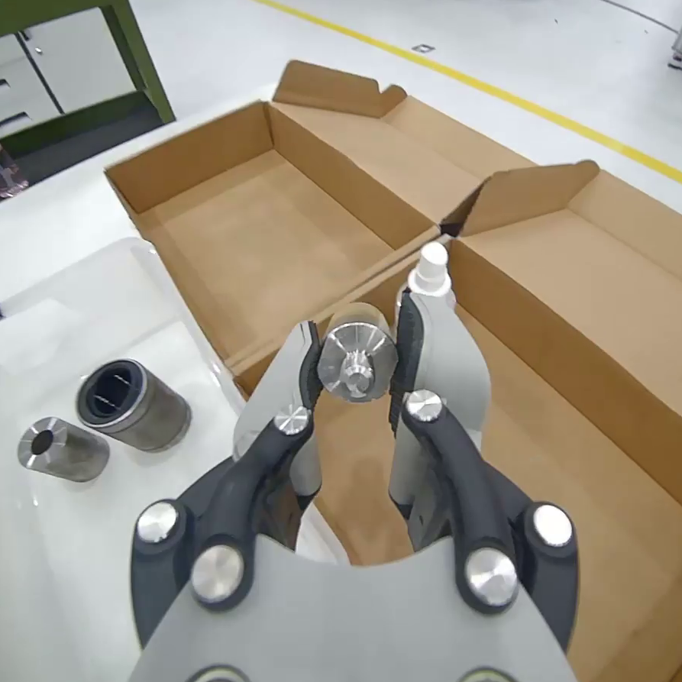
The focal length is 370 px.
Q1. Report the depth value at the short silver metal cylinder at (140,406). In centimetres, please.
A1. The estimated depth of the short silver metal cylinder at (140,406) from the camera is 24.8 centimetres.

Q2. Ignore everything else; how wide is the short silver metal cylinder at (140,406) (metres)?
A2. Side to side, the width of the short silver metal cylinder at (140,406) is about 0.051 metres.

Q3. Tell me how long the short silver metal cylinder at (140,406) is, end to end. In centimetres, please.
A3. The longest visible dimension of the short silver metal cylinder at (140,406) is 8.1 centimetres.

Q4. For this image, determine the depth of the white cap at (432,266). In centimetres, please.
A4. The z-distance from the camera to the white cap at (432,266) is 20.7 centimetres.

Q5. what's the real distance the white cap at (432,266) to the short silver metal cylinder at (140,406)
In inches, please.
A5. The white cap at (432,266) and the short silver metal cylinder at (140,406) sit about 8.5 inches from each other.

